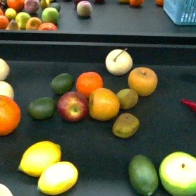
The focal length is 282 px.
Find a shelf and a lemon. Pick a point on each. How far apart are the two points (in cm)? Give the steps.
Shelf: at (173, 90), depth ≈ 87.2 cm
Lemon: at (39, 157), depth ≈ 59.1 cm
Difference across the image ≈ 40.1 cm
Depth difference = 87.2 - 59.1 = 28.1 cm
Distance = √(difference across the image² + depth difference²) = √(40.1² + 28.1²) = 49.0 cm
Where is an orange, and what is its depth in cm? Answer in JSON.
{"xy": [1, 114], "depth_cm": 66.2}
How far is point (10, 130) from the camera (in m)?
0.687
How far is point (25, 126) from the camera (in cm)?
73.3
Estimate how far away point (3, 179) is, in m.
0.592
